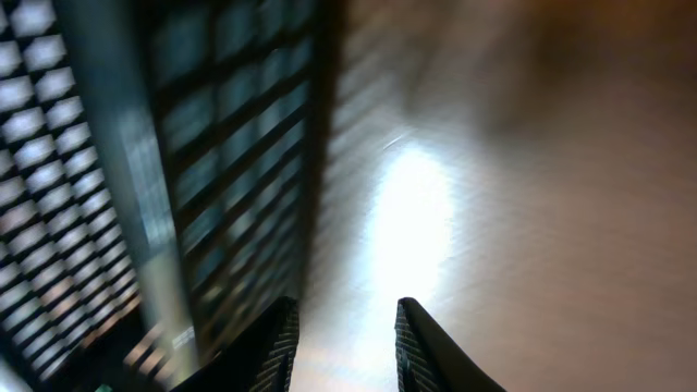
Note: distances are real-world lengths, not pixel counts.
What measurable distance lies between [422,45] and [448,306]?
0.11 m

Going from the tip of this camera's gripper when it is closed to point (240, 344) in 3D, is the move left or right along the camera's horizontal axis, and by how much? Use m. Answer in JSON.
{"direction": "left", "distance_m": 0.019}

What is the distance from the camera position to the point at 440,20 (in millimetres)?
101

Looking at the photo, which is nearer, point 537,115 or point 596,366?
point 537,115

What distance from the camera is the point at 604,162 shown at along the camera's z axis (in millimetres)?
104

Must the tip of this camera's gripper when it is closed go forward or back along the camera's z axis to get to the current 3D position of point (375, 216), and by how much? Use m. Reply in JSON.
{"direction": "forward", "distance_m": 0.050}

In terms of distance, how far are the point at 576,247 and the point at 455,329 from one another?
0.218ft

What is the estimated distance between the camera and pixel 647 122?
0.312 ft

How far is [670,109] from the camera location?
92 mm

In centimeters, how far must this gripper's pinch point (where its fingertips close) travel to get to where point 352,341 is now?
11.0

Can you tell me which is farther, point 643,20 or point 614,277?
point 614,277

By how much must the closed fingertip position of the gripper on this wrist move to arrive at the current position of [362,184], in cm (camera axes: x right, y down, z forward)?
(0.7, -3.9, 4.4)

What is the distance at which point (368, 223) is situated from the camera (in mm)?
148

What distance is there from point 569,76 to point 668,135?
1.21 inches

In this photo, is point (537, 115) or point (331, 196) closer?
point (537, 115)

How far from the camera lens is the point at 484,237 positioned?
132mm

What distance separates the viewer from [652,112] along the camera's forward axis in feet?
0.31

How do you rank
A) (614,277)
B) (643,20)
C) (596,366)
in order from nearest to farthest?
(643,20) < (614,277) < (596,366)

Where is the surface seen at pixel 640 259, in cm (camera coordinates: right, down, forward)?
(9.7, 2.1, 11.5)

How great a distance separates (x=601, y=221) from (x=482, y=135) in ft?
0.16

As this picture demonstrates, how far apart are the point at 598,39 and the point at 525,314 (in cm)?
10.3

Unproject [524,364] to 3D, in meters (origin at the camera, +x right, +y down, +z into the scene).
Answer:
(0.080, 0.076, 0.157)

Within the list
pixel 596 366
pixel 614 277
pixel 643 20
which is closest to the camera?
pixel 643 20

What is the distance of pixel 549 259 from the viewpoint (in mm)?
126

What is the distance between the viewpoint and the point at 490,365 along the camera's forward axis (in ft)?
0.54

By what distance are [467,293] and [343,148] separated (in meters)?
0.08

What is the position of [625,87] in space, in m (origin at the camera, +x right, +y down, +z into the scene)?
(0.074, -0.028, 0.093)
